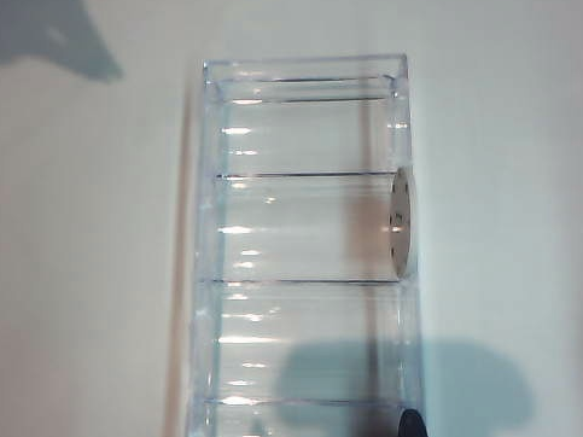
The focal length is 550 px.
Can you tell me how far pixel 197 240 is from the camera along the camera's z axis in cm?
21.1

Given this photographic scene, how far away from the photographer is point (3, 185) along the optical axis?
8.74 inches

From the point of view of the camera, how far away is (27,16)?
24.5 cm

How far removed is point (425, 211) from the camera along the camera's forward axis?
210 millimetres

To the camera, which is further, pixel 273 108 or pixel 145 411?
pixel 273 108

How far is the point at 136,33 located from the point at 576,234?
7.65 inches

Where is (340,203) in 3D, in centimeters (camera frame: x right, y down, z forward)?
(1.9, -0.6, 21.1)

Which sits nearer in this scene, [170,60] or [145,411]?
[145,411]

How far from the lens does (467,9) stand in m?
0.23

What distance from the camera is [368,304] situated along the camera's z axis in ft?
0.65

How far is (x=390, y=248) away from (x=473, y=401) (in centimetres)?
6.0

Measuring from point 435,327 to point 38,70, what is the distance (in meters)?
0.20

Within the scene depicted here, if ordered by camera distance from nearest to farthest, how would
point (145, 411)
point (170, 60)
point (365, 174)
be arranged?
point (145, 411), point (365, 174), point (170, 60)

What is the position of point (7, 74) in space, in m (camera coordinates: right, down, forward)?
(-0.123, -0.063, 0.237)

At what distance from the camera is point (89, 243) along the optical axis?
21.3 cm

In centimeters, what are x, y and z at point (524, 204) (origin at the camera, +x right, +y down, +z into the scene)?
(8.7, -0.5, 20.9)

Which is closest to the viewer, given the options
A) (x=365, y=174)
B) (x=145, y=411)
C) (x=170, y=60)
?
(x=145, y=411)

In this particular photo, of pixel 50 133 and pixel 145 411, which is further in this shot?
pixel 50 133

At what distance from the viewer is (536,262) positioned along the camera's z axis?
7.99 inches

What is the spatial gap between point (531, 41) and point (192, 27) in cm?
14.0

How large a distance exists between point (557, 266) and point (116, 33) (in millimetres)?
201

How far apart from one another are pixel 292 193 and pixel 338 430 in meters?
0.09

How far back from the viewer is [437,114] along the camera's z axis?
0.727 feet
